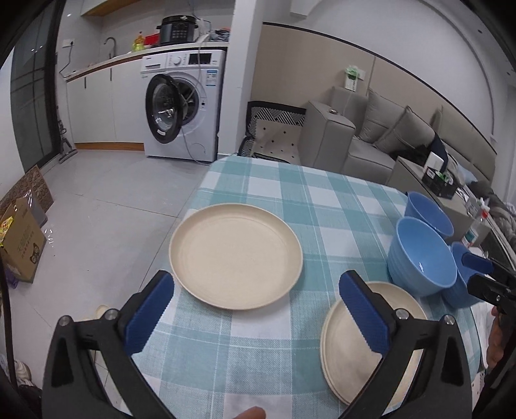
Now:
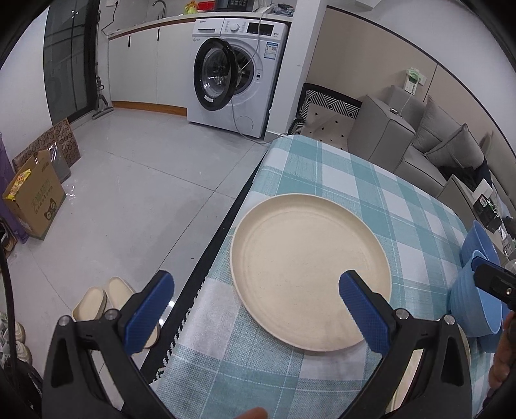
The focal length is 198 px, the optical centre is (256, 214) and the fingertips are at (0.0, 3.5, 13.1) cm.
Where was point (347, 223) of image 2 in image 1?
[263, 219]
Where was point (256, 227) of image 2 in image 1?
[189, 234]
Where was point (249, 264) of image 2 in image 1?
[185, 259]
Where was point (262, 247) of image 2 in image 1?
[194, 247]
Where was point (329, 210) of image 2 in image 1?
[247, 213]
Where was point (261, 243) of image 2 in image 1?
[193, 245]
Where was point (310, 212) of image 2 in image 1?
[231, 216]
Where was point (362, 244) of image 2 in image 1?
[278, 233]
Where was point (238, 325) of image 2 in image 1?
[181, 300]
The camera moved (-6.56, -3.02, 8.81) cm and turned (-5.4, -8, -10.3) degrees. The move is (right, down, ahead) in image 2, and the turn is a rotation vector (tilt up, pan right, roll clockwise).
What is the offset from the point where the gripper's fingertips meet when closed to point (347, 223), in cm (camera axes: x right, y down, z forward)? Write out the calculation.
Match in image 1: (263, 219)
Lens distortion: too large to triangulate
Depth by eye ≈ 25.6 cm
Right of the camera ≈ 12.7 cm
Down from the camera ≈ 1.3 cm
From the fingertips = (right, down, depth) − fingertips = (12.7, 1.3, 25.6) − (0.0, 3.5, 13.1) = (12.7, -2.2, 12.5) cm
Between the fingers? no
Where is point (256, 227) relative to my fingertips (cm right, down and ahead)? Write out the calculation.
Match in image 1: (189, 234)
Lens distortion: too large to triangulate
Depth by eye ≈ 23.0 cm
Right of the camera = (x − centre x) × depth / focal length = (256 − 256) × 23.0 / 198 = 0.0 cm
Down from the camera = (y − centre y) × depth / focal length = (227 − 214) × 23.0 / 198 = 1.5 cm
From the fingertips = (right, down, depth) − fingertips = (0.0, 1.5, 23.0) − (0.0, 3.5, 13.1) = (0.0, -2.0, 9.9) cm
Between the fingers? no
